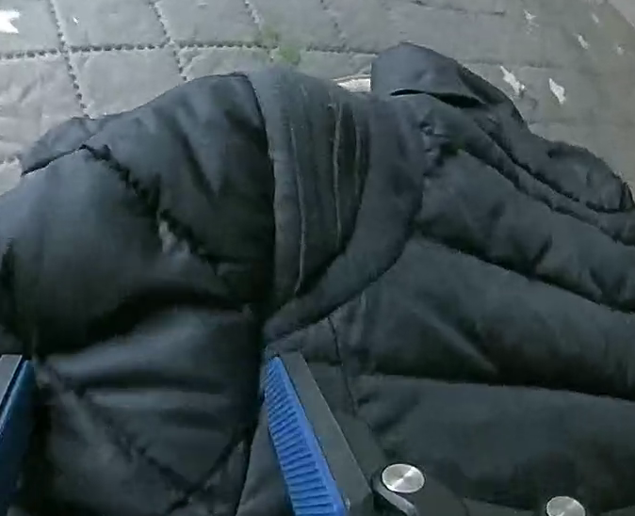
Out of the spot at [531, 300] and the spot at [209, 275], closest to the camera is the spot at [209, 275].
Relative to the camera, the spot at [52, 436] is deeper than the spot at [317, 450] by 0.032 m.
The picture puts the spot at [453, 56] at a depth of 0.432 m.
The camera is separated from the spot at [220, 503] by 0.133 m.
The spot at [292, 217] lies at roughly 0.170 m from the camera.
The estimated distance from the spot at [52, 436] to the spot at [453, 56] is 0.406 m.
